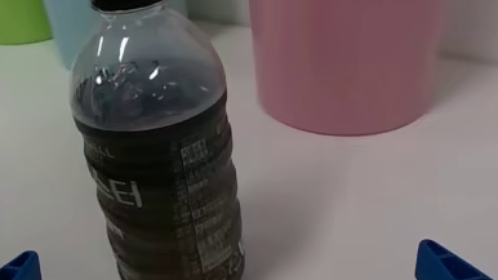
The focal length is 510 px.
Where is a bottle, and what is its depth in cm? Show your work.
Position in the image: (159, 140)
Edges: (81, 136), (227, 120)
Size in pixels = sqrt((227 - 81)^2 + (136 - 120)^2) = 147 px
Actual size ≈ 6.2 cm
Depth = focal length * actual size / size in pixels = 510 * 6.2 / 147 = 21.5 cm
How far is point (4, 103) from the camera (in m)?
0.499
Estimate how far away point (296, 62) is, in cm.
38.2
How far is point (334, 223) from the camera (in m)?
0.314
